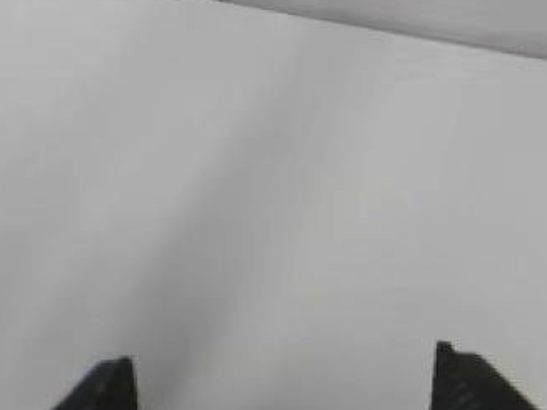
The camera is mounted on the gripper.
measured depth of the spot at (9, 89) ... 553 millimeters
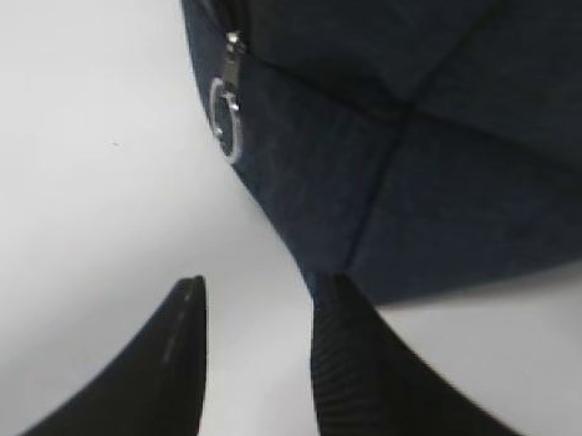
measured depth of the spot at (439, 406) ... 77 millimeters
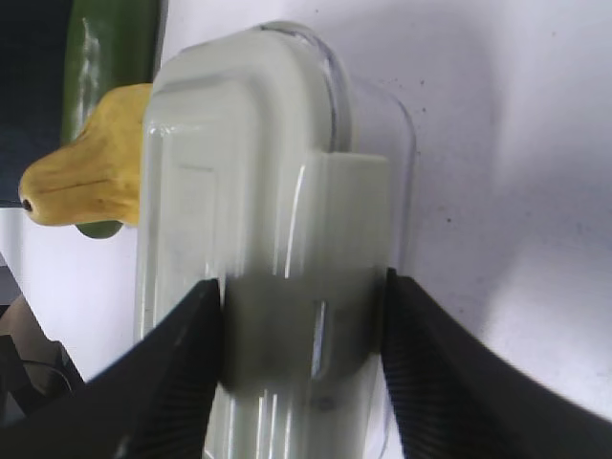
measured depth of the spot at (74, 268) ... 432 millimeters
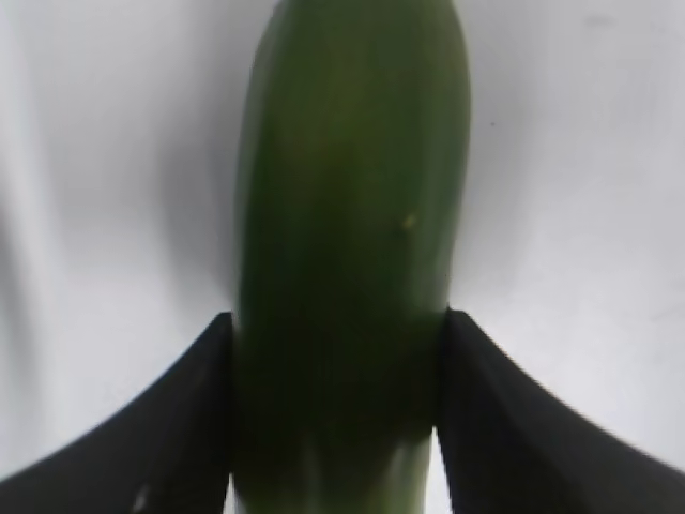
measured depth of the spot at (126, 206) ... 137 millimeters
